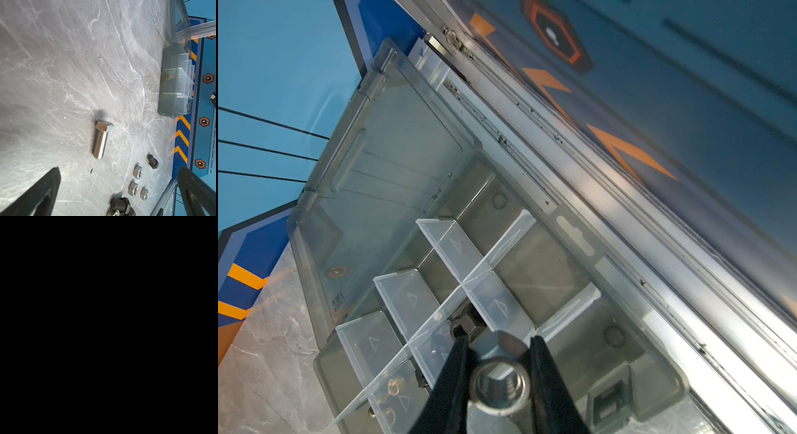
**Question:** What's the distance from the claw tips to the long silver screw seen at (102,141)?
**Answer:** Roughly 8.6 cm.

